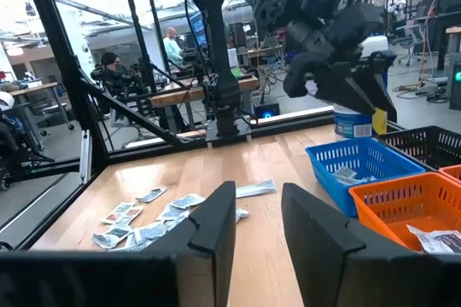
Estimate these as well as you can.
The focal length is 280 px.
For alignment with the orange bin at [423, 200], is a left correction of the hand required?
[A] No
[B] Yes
A

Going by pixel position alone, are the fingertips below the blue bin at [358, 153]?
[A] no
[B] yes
B

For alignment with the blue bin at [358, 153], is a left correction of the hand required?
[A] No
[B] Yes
A

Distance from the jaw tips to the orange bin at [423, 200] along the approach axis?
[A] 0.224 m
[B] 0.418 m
A

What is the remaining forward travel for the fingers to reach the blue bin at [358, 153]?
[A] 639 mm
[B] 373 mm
B

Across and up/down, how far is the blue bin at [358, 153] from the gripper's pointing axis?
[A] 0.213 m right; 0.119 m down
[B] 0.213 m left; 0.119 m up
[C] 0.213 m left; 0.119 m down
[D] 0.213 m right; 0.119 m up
A

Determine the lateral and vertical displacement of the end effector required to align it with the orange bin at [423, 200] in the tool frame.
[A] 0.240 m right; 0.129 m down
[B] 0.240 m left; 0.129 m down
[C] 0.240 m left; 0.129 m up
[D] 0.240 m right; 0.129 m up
A

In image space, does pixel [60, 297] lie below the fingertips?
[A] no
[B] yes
B

